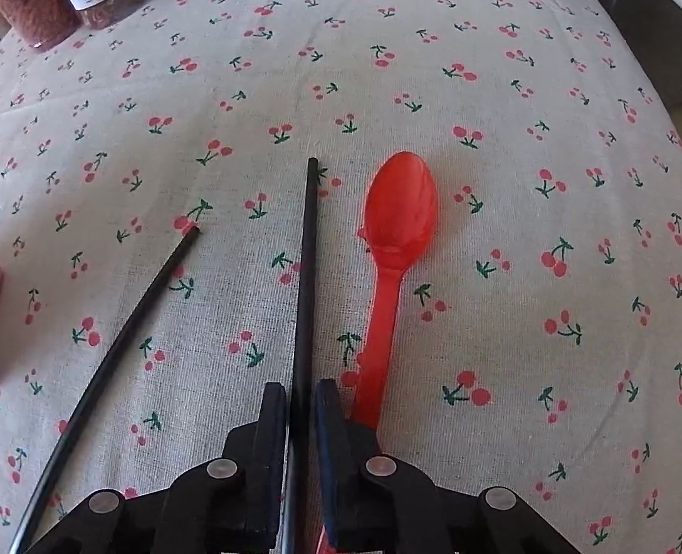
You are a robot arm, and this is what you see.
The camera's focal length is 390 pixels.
1. How far does the camera sit from the black chopstick seen at 304,269 in inches? Just the number.
5.4
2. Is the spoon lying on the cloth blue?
No, the spoon is red.
3. Which one is closer up, the surface at 432,122 or the surface at 539,27?
surface at 432,122
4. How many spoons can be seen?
One spoon
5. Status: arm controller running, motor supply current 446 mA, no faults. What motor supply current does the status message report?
The motor supply current is reported as 446 mA.
6. camera to the red spoon seen at 394,244 distance pls
(in inches) Just the number.
5.4
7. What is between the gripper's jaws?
A thin black stick
